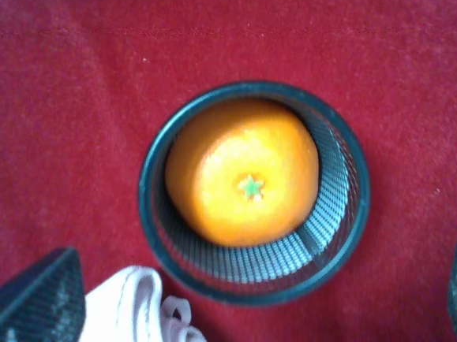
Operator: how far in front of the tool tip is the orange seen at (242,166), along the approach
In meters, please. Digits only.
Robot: 0.092
